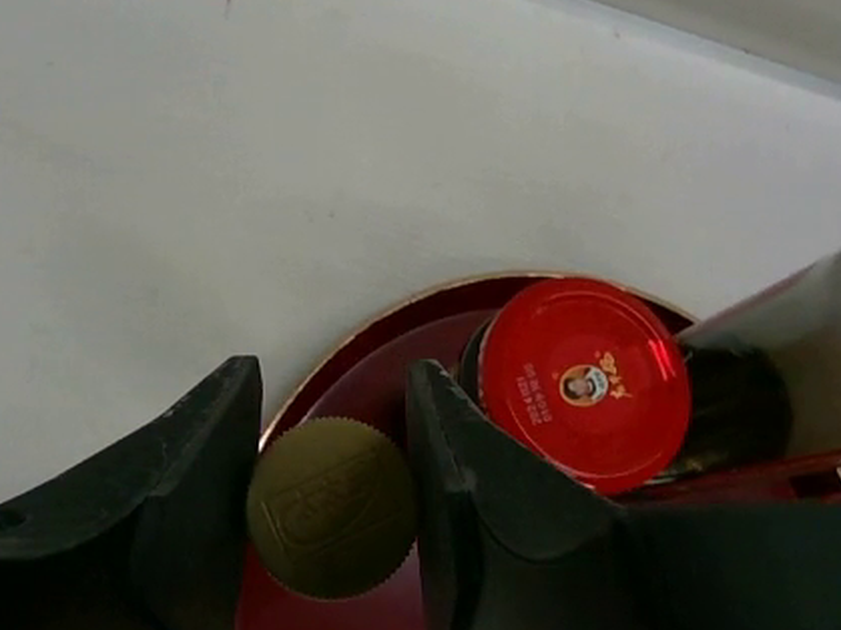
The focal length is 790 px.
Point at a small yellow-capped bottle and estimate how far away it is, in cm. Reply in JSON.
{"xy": [334, 504], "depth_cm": 13.2}
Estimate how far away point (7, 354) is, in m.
0.335
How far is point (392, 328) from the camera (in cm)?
35.5
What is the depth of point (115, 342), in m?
0.346
